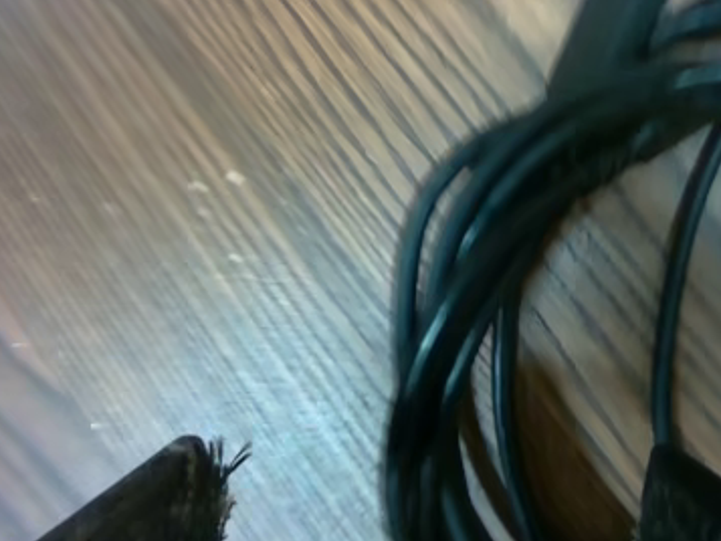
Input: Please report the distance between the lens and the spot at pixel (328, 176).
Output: Roughly 15.6 cm from the viewpoint.
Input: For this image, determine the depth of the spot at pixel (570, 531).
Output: About 14.2 cm from the camera.
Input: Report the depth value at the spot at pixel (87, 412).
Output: It's 19.1 cm away.
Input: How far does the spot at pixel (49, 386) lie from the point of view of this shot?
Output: Somewhere near 19.5 cm.
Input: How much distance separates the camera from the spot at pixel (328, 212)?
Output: Maybe 15.7 cm.
